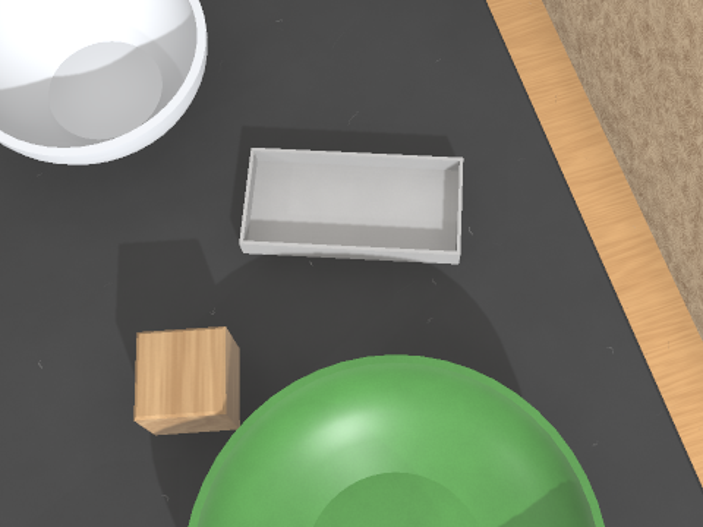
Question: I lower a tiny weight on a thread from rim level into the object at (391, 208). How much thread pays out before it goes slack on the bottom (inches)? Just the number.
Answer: 0.4

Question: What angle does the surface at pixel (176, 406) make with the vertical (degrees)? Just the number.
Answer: 89

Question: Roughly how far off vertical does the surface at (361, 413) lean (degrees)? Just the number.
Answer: 51

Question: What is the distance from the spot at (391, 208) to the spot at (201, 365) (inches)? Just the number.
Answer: 4.4

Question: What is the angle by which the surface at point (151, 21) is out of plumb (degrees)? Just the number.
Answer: 44

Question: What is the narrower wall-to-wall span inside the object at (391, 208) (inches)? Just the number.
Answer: 1.7

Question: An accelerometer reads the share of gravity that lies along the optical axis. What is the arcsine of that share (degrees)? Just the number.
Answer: 69

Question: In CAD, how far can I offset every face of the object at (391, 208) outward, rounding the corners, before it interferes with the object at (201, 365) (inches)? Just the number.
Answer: 1.7

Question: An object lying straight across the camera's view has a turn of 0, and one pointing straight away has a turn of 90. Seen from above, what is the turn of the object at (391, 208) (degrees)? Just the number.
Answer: 4

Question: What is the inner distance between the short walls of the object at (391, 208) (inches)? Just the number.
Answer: 3.6

